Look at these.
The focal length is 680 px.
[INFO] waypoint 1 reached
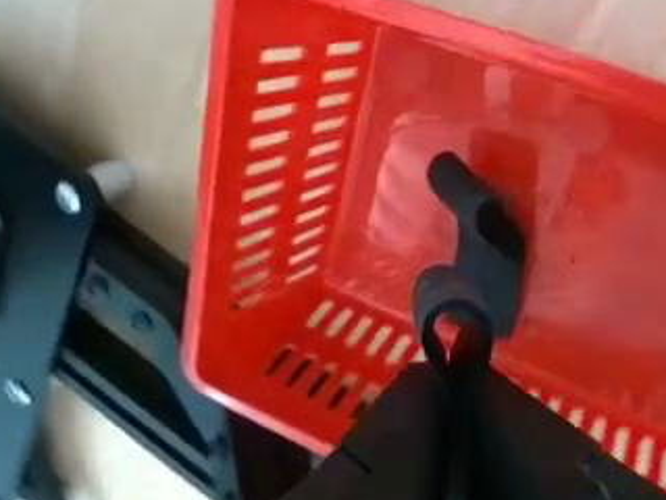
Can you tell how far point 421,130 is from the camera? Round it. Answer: 0.19 metres
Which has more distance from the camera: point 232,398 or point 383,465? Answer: Point 232,398
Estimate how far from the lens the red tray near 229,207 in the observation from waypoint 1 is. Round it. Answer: 0.17 metres
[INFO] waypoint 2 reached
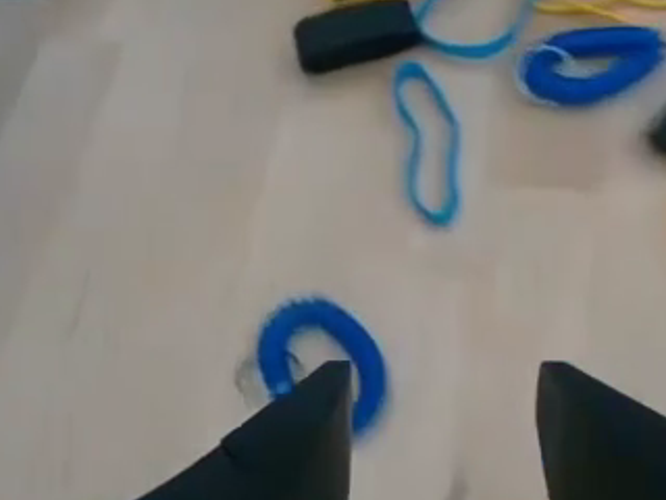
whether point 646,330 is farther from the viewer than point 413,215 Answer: No
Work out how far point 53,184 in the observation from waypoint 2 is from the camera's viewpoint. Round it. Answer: 0.32 metres
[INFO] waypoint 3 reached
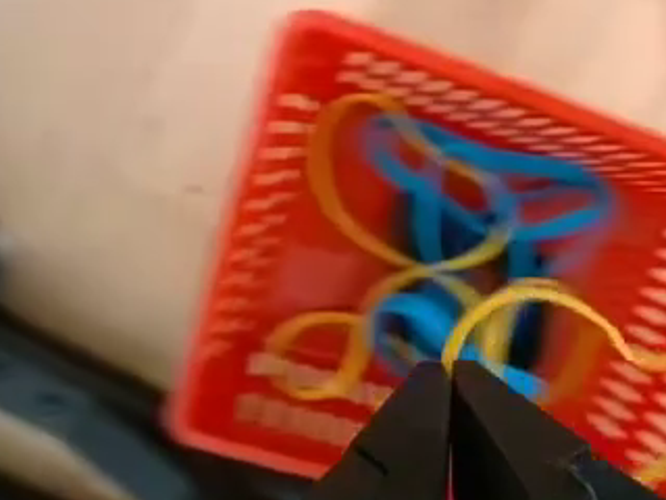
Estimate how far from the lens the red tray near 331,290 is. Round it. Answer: 0.23 metres
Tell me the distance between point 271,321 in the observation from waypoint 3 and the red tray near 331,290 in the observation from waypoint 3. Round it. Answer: 0.02 metres
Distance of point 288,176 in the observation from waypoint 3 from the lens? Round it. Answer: 0.21 metres
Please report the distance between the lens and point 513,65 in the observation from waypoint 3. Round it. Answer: 0.22 metres
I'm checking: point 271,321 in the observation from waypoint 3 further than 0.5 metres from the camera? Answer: No
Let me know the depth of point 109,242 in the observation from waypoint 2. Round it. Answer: 0.30 metres
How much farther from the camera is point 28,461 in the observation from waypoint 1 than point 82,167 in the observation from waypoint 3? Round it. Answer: 0.10 metres
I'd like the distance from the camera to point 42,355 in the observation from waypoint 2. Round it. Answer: 0.28 metres
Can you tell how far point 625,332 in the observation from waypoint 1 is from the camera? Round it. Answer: 0.19 metres
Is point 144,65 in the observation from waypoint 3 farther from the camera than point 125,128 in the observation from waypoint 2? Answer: No
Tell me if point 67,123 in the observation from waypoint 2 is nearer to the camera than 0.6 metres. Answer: Yes
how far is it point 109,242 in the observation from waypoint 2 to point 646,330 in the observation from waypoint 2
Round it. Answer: 0.22 metres
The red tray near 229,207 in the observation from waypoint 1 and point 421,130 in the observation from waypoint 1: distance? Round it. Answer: 0.06 metres
